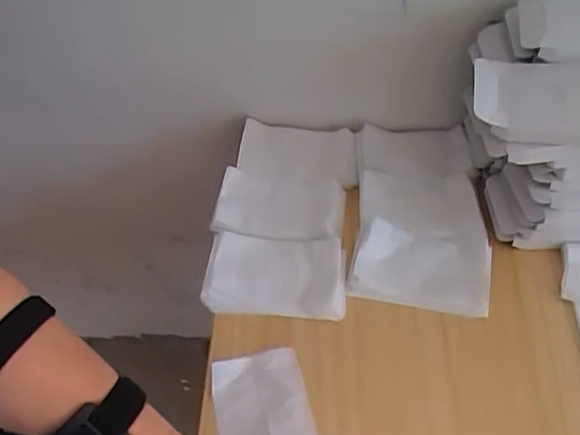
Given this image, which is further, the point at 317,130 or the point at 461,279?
the point at 317,130

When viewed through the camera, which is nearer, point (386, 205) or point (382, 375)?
point (382, 375)

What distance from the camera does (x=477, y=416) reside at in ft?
1.69

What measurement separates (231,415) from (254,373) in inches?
1.53

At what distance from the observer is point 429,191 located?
64.6 centimetres

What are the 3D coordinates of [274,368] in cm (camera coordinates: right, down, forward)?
(-1.3, 13.1, 53.8)

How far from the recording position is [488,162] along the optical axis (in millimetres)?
639

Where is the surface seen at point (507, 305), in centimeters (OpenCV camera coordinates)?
(20.2, 8.2, 56.1)

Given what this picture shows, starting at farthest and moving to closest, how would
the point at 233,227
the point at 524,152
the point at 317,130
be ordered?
1. the point at 317,130
2. the point at 233,227
3. the point at 524,152

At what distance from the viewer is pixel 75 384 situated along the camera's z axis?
1.145 feet

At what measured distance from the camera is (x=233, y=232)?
0.62 metres

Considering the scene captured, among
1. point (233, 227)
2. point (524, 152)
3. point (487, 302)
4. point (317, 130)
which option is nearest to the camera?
point (524, 152)

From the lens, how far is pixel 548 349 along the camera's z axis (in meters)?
0.53

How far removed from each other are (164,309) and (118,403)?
64.8cm

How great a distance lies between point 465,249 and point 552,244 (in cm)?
8.5

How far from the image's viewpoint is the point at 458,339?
1.804 feet

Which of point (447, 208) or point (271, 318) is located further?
point (447, 208)

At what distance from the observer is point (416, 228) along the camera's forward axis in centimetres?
61.2

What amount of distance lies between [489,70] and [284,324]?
0.958 feet

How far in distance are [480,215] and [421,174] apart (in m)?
0.08

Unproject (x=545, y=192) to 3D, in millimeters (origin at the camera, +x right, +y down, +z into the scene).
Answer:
(229, -23, 540)

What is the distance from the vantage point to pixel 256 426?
507mm

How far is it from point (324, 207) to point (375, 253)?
0.223ft
